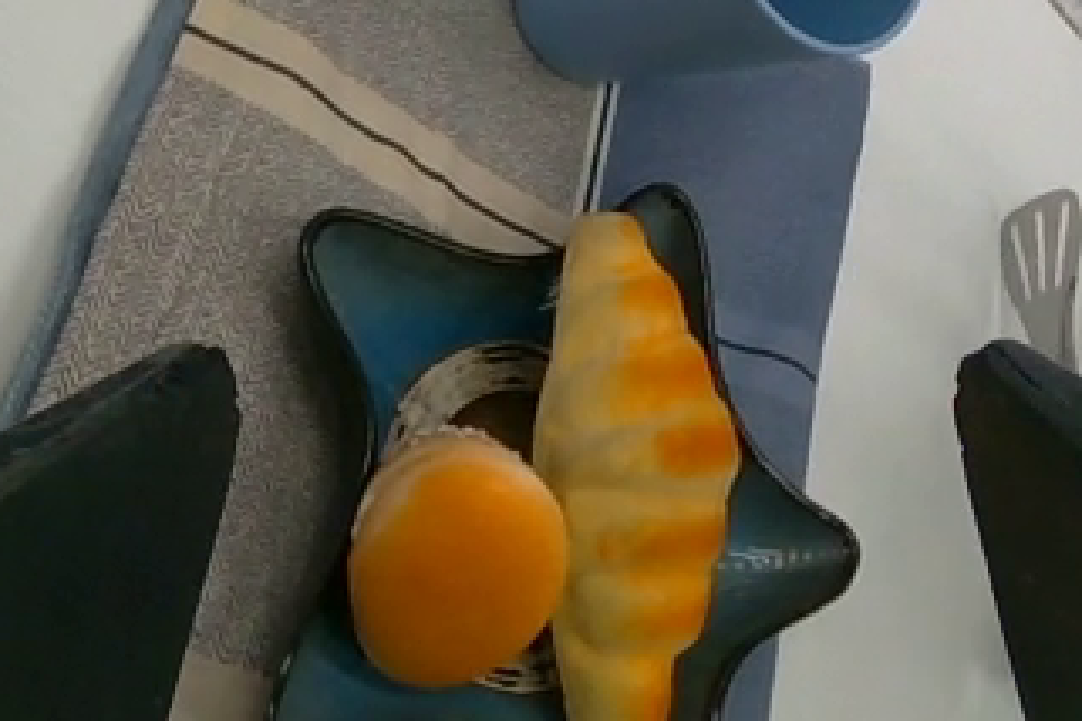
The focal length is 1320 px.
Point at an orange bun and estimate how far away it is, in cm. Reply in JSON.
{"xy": [460, 544], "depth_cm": 31.5}
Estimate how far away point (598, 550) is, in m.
0.352
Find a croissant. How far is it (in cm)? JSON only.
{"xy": [632, 436], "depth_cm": 35.0}
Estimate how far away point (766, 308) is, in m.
0.485
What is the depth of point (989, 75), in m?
0.651
